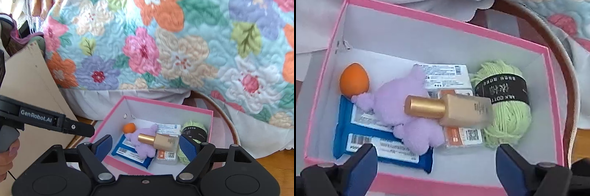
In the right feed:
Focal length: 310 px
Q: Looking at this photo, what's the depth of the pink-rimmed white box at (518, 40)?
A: 408 millimeters
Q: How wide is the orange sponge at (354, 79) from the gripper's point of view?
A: 40 millimeters
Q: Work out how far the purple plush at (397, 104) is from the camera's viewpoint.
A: 369 millimeters
